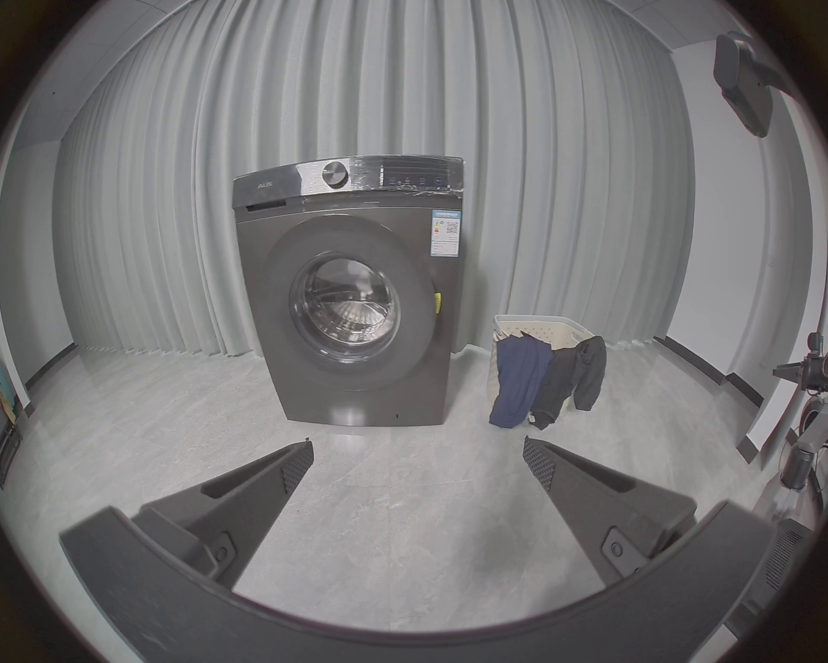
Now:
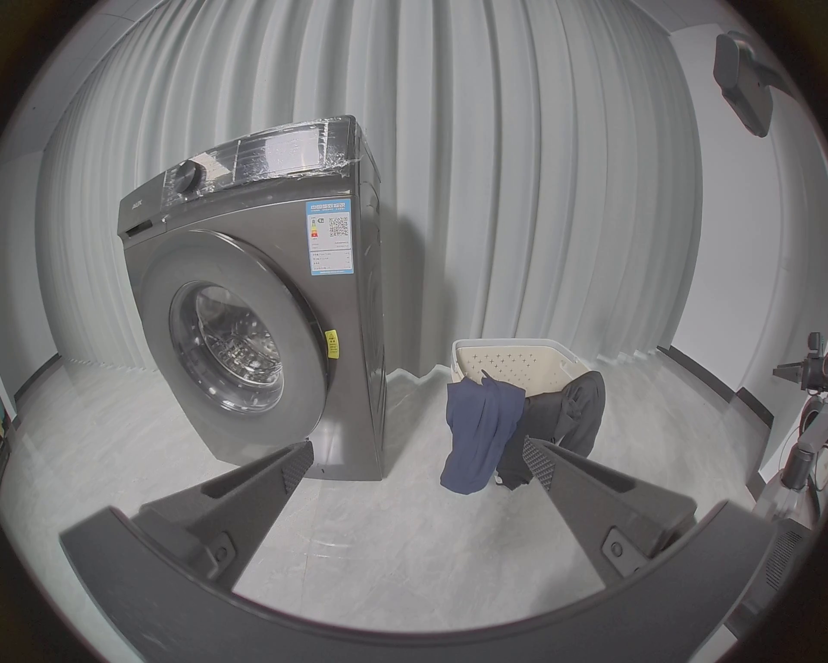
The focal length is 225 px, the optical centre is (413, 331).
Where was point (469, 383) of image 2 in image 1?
[514, 338]
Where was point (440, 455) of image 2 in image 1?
[482, 406]
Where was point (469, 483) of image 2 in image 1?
[513, 416]
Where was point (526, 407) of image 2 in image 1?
[552, 357]
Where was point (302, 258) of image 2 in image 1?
[425, 244]
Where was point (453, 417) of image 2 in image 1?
[502, 364]
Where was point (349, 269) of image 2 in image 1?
[455, 254]
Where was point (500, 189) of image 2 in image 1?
[524, 200]
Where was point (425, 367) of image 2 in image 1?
[460, 344]
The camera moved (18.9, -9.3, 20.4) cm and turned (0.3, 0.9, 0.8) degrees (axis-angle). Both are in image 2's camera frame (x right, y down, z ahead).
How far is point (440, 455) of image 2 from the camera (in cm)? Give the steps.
Match in image 1: (482, 406)
Lens distortion: too large to triangulate
Depth: about 68.6 cm
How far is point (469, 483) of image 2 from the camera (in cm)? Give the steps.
Match in image 1: (513, 416)
Lens distortion: too large to triangulate
Depth: about 48.7 cm
